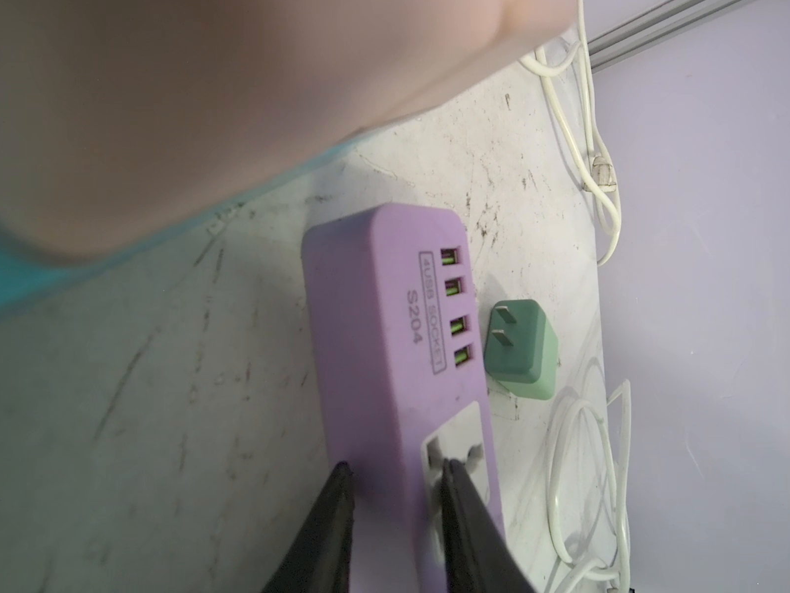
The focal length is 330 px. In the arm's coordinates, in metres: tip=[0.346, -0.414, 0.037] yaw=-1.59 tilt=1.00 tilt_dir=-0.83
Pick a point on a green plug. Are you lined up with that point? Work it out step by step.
Green plug: pixel (521, 354)
Spot straight below the gripper: (396, 484)
Error right in the picture ≈ 0.101 m
Error up in the picture ≈ 0.032 m
Picture right, in the arm's axes = (cos(yaw), sin(yaw)) = (cos(-1.59), sin(-1.59)) = (-0.019, -1.000)
Picture up, in the arm's axes = (-sin(yaw), cos(yaw)) = (1.000, -0.019)
Move = error right × picture right + error up × picture up = 0.101 × (-0.019, -1.000) + 0.032 × (1.000, -0.019) = (0.030, -0.102) m
Goal = tip + move = (0.346, -0.414) + (0.030, -0.102) = (0.376, -0.516) m
Distance to move = √(0.030² + (-0.102)²) = 0.106 m
Lined up (within 0.02 m)? 0.106 ≥ 0.02, so no
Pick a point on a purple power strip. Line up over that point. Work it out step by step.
Purple power strip: pixel (402, 379)
Spot straight below the gripper: (396, 484)
Error right in the picture ≈ -0.007 m
Error up in the picture ≈ 0.028 m
Picture right, in the arm's axes = (cos(yaw), sin(yaw)) = (cos(-1.59), sin(-1.59)) = (-0.019, -1.000)
Picture up, in the arm's axes = (-sin(yaw), cos(yaw)) = (1.000, -0.019)
Move = error right × picture right + error up × picture up = -0.007 × (-0.019, -1.000) + 0.028 × (1.000, -0.019) = (0.028, 0.006) m
Goal = tip + move = (0.346, -0.414) + (0.028, 0.006) = (0.374, -0.408) m
Distance to move = √(0.028² + 0.006²) = 0.029 m
Already lined up (within 0.02 m)? 0.029 ≥ 0.02, so no
